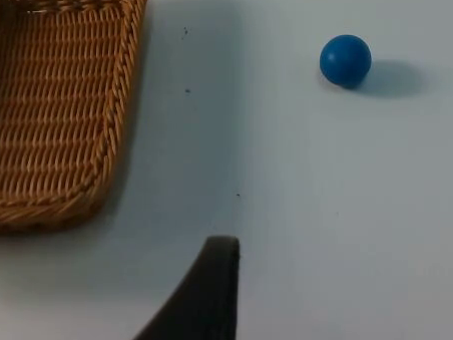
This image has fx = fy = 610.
Question: will need to grip the small blue ball, how wide is it
Report lengths in centimeters.
Answer: 4.2

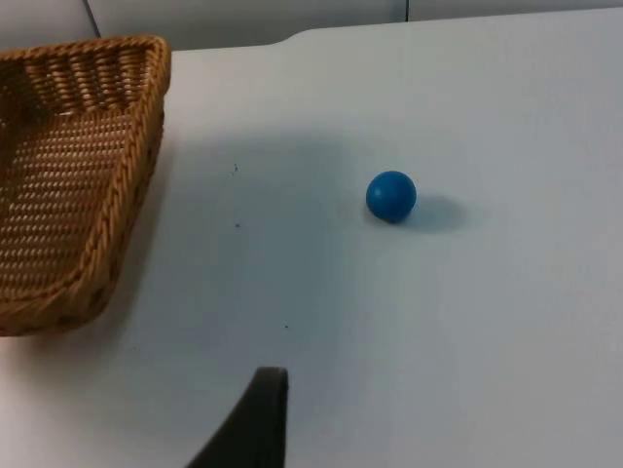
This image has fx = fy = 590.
Question: will need to grip the blue ball, how wide is it
Report lengths in centimeters.
Answer: 4.1

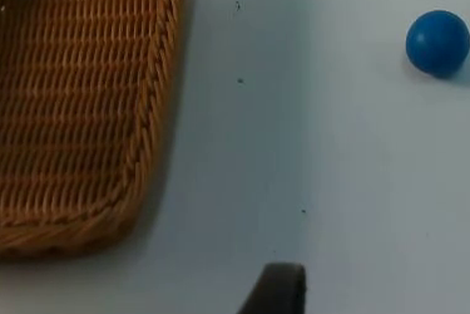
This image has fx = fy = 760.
Question: will need to grip the ball, how wide is it
Report lengths in centimeters.
Answer: 4.2

